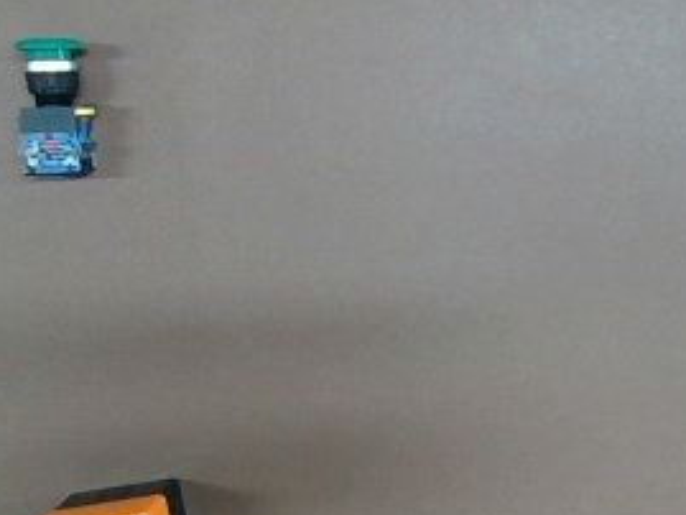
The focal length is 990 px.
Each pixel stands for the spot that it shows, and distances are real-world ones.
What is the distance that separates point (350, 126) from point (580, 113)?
0.137m

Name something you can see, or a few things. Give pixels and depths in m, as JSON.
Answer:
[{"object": "button", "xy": [57, 105], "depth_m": 0.586}]

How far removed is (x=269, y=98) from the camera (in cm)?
59.7

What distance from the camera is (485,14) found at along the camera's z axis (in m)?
0.578

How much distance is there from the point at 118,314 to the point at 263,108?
0.155m

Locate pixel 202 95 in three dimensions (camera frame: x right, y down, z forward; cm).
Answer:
(-8.2, -9.7, 60.2)

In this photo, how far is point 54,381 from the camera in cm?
63.0

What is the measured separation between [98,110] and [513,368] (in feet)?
0.968

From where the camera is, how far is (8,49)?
0.611m

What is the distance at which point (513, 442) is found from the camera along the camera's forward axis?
604 mm

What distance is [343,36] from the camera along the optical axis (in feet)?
1.932

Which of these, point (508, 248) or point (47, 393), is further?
point (47, 393)

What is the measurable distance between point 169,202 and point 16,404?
160 millimetres

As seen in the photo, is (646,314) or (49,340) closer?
(646,314)

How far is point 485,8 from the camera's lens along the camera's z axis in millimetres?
578

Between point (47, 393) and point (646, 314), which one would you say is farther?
point (47, 393)

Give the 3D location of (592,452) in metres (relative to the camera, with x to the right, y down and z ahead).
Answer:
(0.155, 0.121, 0.599)

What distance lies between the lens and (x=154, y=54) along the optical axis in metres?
0.602
